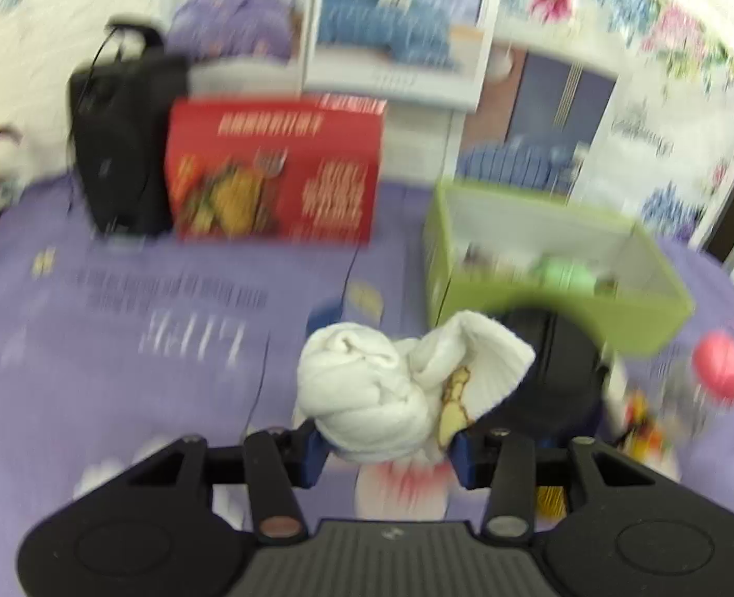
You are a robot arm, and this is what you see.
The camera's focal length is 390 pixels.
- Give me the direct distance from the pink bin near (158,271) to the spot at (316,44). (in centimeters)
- no pink bin in view
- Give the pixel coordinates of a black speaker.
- (119,156)
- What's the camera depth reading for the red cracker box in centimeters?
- 37.2 centimetres
